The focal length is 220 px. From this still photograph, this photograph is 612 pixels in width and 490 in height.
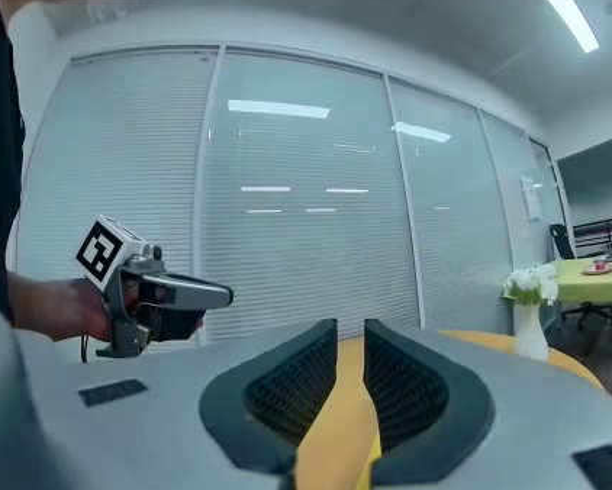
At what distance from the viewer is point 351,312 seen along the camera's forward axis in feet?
3.50

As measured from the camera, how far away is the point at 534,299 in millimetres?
376

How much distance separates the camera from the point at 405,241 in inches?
45.53

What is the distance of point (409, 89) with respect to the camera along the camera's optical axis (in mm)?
1268

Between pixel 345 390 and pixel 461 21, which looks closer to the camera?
pixel 345 390

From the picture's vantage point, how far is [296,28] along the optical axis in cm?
112.3

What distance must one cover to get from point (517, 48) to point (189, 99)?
389.5cm

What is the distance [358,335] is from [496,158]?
1963 mm

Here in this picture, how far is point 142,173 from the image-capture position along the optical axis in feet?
3.00

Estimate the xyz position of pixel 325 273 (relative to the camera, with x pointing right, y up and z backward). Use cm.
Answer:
(9.1, -13.7, -105.4)

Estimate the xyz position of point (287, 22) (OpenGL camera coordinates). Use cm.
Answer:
(-20.6, 156.2, -111.2)

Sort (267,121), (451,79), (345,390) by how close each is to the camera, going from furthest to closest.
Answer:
(451,79) → (267,121) → (345,390)

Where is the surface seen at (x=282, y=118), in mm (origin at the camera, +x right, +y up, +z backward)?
(-147, 668, -1058)

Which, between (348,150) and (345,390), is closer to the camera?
(345,390)

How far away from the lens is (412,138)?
1.23 metres

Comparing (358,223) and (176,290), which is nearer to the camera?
(176,290)

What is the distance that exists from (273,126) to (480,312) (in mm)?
1825

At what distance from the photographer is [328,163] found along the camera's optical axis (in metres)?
1.09

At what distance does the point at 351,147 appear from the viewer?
44.40 inches

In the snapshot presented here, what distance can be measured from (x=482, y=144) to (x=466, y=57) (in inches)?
50.73

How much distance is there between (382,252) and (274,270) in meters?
0.56

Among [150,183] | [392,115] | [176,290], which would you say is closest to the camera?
[176,290]

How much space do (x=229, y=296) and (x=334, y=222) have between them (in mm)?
861
